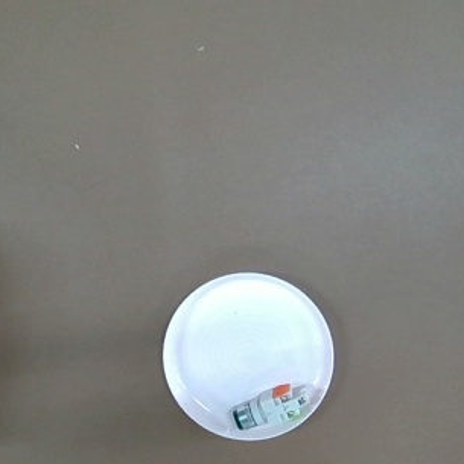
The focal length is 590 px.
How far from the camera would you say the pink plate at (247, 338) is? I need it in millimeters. The pink plate at (247, 338) sits about 644 millimeters away.
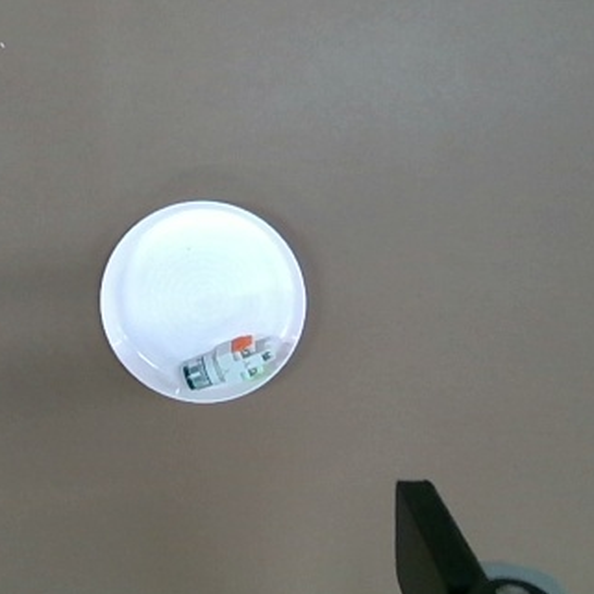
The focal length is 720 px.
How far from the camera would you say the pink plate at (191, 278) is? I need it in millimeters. The pink plate at (191, 278) sits about 651 millimeters away.
